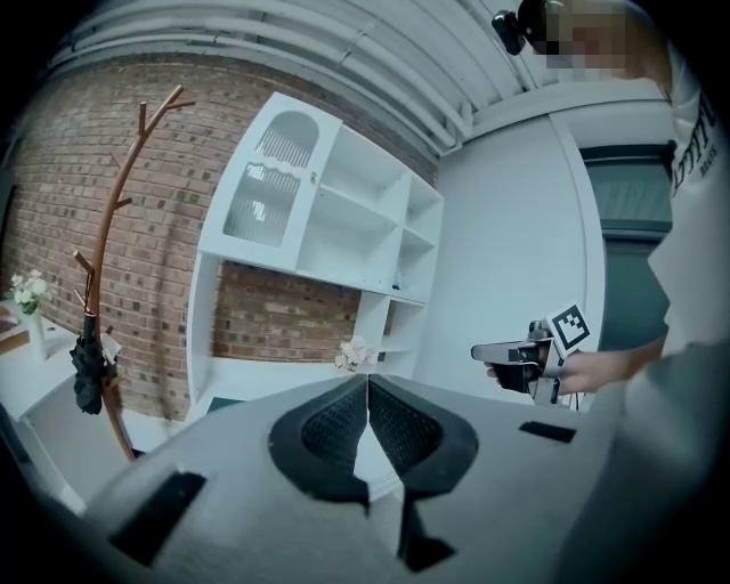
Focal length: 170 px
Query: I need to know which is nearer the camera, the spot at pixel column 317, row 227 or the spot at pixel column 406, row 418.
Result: The spot at pixel column 406, row 418.
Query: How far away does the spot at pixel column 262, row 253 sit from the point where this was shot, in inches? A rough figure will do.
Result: 18in.
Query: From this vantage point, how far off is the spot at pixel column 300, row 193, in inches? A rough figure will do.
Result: 20in.
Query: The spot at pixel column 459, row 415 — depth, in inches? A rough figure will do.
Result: 2in.
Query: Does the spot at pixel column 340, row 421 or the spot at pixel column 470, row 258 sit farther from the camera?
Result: The spot at pixel column 470, row 258.
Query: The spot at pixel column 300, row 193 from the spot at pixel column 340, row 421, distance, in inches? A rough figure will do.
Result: 24in.
